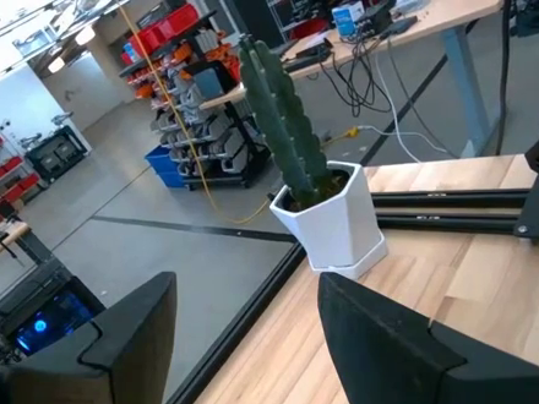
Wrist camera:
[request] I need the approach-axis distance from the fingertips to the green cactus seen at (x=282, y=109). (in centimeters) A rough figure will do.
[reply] 44 cm.
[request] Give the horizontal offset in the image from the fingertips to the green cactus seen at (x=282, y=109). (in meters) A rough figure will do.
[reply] 0.08 m right.
